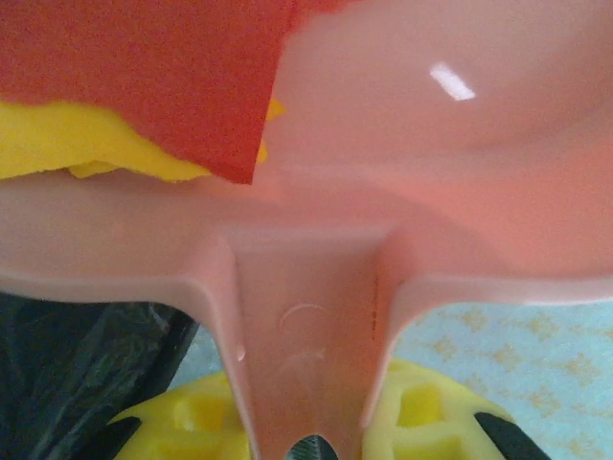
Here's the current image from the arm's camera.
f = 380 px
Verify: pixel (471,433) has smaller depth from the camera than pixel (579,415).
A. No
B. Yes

B.

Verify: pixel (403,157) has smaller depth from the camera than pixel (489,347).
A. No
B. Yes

B.

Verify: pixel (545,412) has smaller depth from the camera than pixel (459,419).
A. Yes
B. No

B.

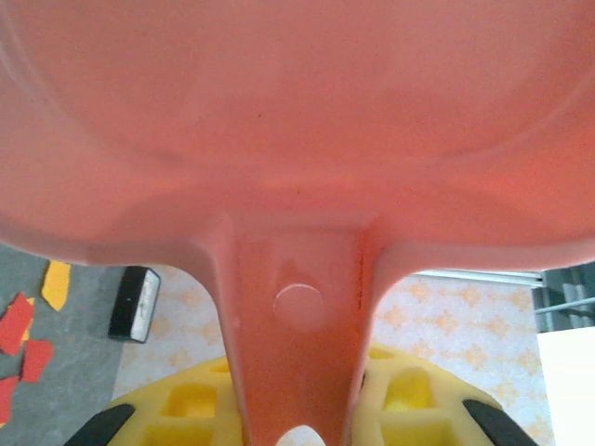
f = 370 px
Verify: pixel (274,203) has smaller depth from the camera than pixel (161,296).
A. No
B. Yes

B.

